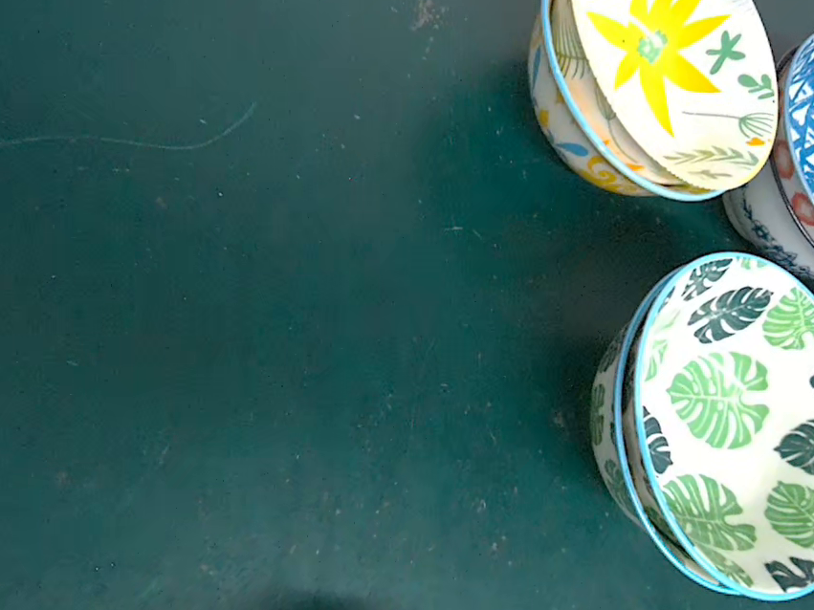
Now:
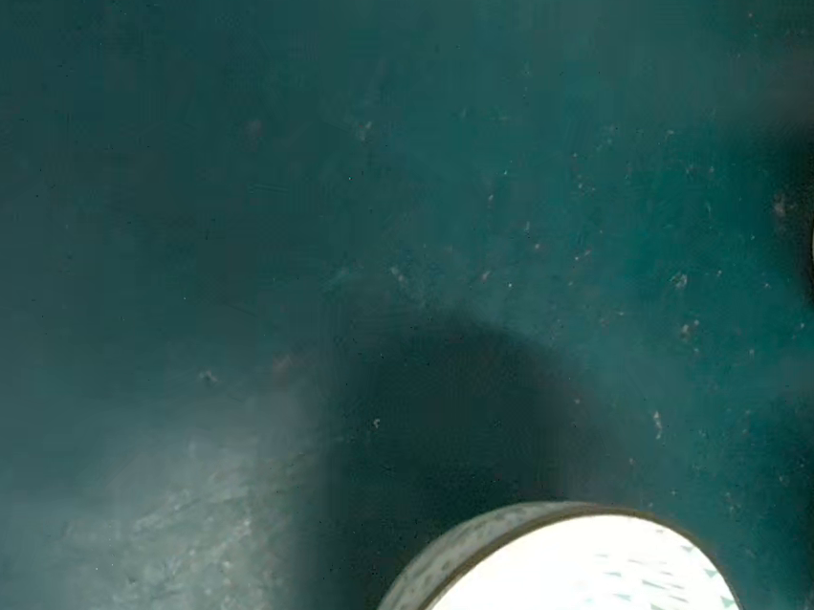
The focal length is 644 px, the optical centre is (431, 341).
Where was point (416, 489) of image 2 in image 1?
out of view
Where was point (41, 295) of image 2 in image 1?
out of view
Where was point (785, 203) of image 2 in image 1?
[563, 414]
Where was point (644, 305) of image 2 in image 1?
[449, 535]
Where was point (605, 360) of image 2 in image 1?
[422, 595]
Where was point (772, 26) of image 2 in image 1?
[515, 281]
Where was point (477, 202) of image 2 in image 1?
[275, 488]
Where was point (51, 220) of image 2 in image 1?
out of view
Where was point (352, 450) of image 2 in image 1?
out of view
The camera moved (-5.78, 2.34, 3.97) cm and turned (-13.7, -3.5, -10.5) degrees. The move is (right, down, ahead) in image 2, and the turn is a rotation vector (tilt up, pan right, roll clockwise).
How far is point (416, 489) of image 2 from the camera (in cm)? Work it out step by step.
In image 1: out of view, so can't triangulate
Depth by eye: about 19.6 cm
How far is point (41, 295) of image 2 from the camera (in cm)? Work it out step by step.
In image 1: out of view, so can't triangulate
Depth by eye: about 15.5 cm
